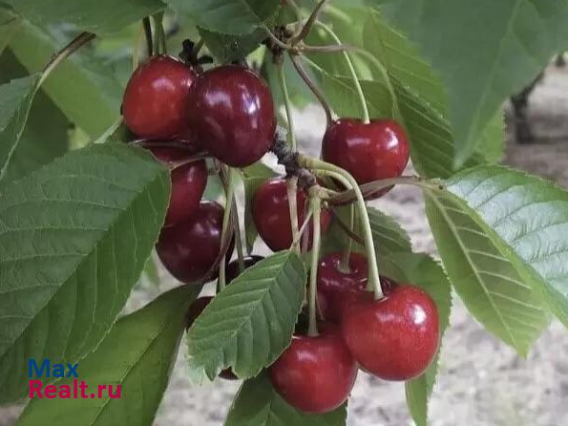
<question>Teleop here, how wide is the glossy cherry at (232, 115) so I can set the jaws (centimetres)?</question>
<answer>2.4 centimetres</answer>
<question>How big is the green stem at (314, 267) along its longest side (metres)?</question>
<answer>0.033 metres</answer>
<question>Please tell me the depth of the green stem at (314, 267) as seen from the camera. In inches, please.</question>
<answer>10.8 inches</answer>
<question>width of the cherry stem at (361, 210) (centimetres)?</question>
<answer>0.2 centimetres</answer>
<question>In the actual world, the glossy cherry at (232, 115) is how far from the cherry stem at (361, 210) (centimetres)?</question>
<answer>3.8 centimetres</answer>
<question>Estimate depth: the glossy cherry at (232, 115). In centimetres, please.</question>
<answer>27.1 centimetres</answer>
